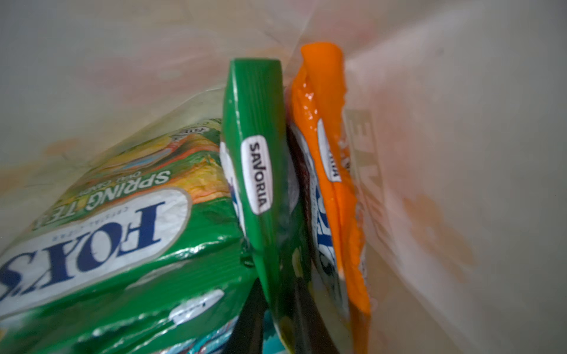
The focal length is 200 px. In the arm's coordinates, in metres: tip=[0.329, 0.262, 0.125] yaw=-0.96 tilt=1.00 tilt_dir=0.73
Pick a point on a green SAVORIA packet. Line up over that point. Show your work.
Green SAVORIA packet: at (261, 171)
Spot straight below the gripper: (276, 288)
Offset right in the image ≈ 0.002 m
Offset up in the image ≈ 0.035 m
Image right, in the arm's axes = (cos(yaw), sin(yaw)) = (cos(-0.96), sin(-0.96)) = (0.574, -0.819)
Image up, in the arm's axes = (-sin(yaw), cos(yaw)) = (0.819, 0.574)
Move = offset right × image right + offset up × image up = 0.002 × (0.574, -0.819) + 0.035 × (0.819, 0.574) = (0.030, 0.018) m
Goal = tip + move = (0.329, 0.262) + (0.030, 0.018) = (0.359, 0.280) m
Length of the move = √(0.030² + 0.018²) = 0.035 m
Lined up already (within 0.02 m)? 0.035 ≥ 0.02, so no
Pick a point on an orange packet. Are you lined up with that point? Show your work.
Orange packet: at (328, 171)
Spot straight below the gripper: (276, 288)
Offset right in the image ≈ 0.027 m
Offset up in the image ≈ 0.039 m
Image right, in the arm's axes = (cos(yaw), sin(yaw)) = (cos(-0.96), sin(-0.96)) = (0.574, -0.819)
Image up, in the arm's axes = (-sin(yaw), cos(yaw)) = (0.819, 0.574)
Move = offset right × image right + offset up × image up = 0.027 × (0.574, -0.819) + 0.039 × (0.819, 0.574) = (0.047, 0.000) m
Goal = tip + move = (0.329, 0.262) + (0.047, 0.000) = (0.376, 0.262) m
Length of the move = √(0.047² + 0.000²) = 0.047 m
Lined up (within 0.02 m)? 0.047 ≥ 0.02, so no
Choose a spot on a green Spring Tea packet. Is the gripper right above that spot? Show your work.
Green Spring Tea packet: at (122, 229)
Spot straight below the gripper: (276, 288)
Offset right in the image ≈ -0.078 m
Offset up in the image ≈ 0.026 m
Image right, in the arm's axes = (cos(yaw), sin(yaw)) = (cos(-0.96), sin(-0.96)) = (0.574, -0.819)
Image up, in the arm's axes = (-sin(yaw), cos(yaw)) = (0.819, 0.574)
Move = offset right × image right + offset up × image up = -0.078 × (0.574, -0.819) + 0.026 × (0.819, 0.574) = (-0.023, 0.079) m
Goal = tip + move = (0.329, 0.262) + (-0.023, 0.079) = (0.306, 0.341) m
Length of the move = √((-0.023)² + 0.079²) = 0.082 m
Lined up (within 0.02 m)? 0.082 ≥ 0.02, so no
